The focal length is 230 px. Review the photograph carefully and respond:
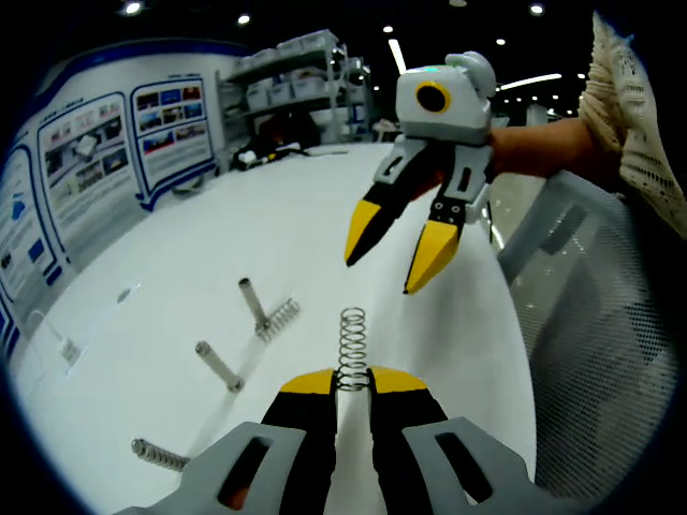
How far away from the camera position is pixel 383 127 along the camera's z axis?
183.99 inches

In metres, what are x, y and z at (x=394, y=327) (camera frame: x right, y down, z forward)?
(0.044, 0.060, 0.203)

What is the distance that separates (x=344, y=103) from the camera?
2.372 metres

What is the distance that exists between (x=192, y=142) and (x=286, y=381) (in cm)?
260.7

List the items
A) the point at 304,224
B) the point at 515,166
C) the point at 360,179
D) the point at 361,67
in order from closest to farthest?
the point at 515,166 < the point at 304,224 < the point at 360,179 < the point at 361,67

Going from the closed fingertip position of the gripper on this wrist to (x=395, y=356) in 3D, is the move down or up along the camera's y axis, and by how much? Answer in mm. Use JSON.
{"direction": "down", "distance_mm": 20}

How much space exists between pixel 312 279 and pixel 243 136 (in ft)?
10.046

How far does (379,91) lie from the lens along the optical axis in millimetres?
4169

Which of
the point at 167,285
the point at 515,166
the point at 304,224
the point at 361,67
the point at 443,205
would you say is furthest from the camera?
the point at 361,67

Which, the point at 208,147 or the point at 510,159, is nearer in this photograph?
the point at 510,159

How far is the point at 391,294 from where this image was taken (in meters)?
0.239

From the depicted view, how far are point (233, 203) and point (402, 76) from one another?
1.914ft

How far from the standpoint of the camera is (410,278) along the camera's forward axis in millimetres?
131

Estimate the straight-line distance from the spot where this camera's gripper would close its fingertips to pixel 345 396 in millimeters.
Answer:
57

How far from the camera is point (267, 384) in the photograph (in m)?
0.162

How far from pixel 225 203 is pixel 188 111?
212.3 cm

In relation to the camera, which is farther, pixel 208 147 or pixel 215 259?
pixel 208 147

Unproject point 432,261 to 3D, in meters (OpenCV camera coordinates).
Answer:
(0.050, -0.001, 0.128)

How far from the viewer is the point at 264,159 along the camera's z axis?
43.48 inches

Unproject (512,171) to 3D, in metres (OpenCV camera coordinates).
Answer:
(0.194, -0.107, 0.199)

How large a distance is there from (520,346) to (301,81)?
106.48 inches

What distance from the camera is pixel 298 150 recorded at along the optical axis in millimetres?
1157

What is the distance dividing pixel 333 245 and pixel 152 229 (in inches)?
25.93

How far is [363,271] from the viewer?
27.5 cm

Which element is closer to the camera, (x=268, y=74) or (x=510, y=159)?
(x=510, y=159)

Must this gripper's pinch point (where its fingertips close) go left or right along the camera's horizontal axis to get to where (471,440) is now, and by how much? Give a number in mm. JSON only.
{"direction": "right", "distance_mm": 33}

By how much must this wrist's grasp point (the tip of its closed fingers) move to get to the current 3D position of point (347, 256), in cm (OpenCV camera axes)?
(-0.3, -6.3, 4.4)
